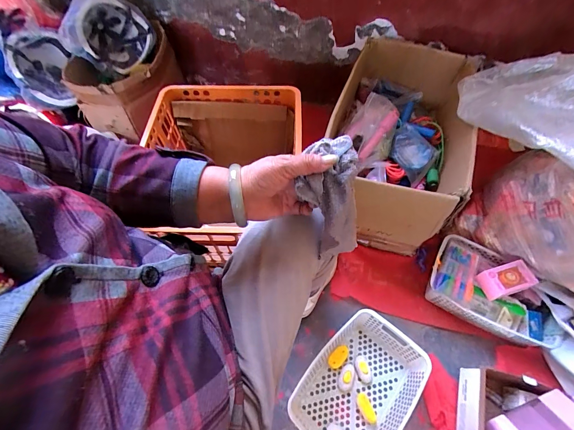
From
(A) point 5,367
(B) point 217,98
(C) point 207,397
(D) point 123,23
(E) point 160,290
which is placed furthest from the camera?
(D) point 123,23

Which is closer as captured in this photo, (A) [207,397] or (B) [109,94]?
(A) [207,397]

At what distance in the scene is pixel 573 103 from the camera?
1.872ft

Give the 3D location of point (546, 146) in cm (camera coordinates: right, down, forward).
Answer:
(45.6, -12.1, 52.7)

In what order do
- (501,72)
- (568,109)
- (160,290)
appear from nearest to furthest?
(160,290), (568,109), (501,72)

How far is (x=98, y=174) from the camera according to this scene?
1.082 ft

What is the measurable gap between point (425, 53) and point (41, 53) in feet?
4.315

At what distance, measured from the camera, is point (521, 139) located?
591 mm

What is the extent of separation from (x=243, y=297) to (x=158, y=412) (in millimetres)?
188

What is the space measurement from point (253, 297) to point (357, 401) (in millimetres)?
509

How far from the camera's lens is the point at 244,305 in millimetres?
376

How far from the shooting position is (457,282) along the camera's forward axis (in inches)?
29.16

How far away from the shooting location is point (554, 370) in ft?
2.331

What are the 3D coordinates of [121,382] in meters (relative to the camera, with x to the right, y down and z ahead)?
(-0.105, 0.106, 0.189)

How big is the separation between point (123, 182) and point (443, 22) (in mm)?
1070

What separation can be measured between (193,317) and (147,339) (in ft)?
0.152

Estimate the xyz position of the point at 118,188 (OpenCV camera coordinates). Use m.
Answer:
(-0.185, -0.029, 0.330)

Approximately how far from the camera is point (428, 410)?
69.3cm

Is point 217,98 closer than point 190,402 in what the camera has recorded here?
No

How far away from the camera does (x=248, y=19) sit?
1062 mm

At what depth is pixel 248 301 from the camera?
37.7 centimetres

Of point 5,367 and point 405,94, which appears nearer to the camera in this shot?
point 5,367

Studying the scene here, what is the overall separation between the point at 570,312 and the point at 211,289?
0.817 m
